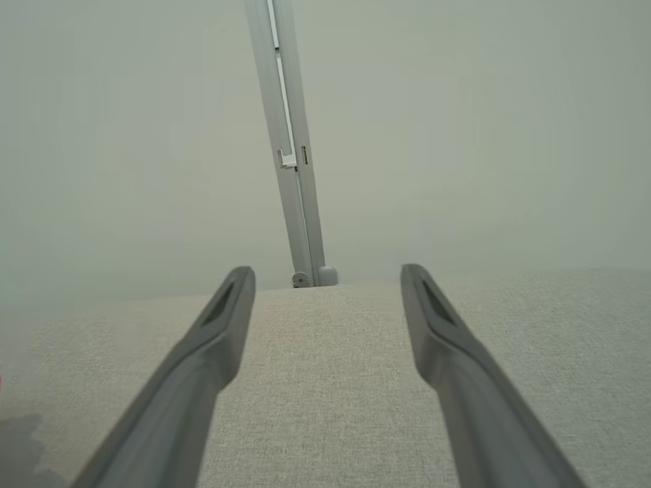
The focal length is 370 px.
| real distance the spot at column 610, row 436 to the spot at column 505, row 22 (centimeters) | 62.0 |
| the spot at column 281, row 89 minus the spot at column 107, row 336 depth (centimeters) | 25.4 |
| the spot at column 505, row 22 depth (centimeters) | 60.4 |
